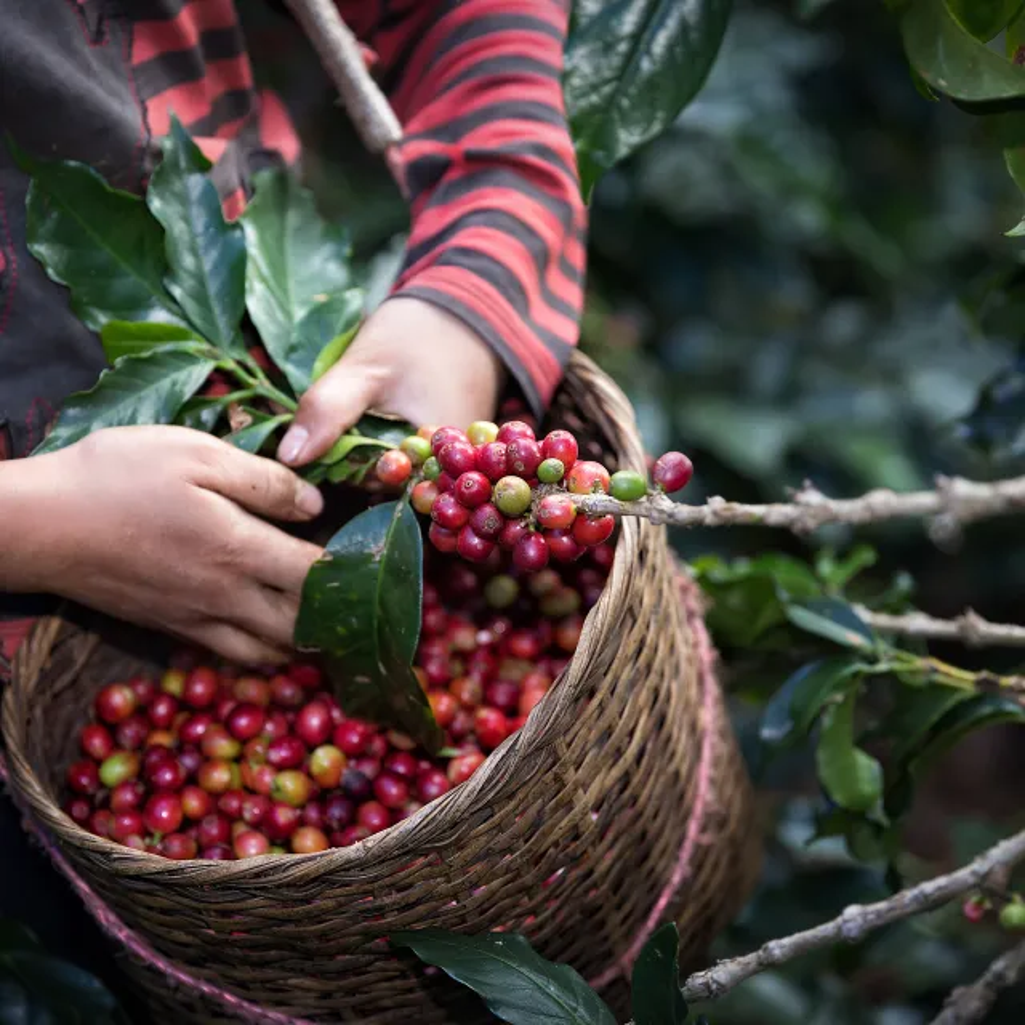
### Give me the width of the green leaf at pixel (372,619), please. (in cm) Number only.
6.1

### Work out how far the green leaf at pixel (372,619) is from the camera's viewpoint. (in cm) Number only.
84.3

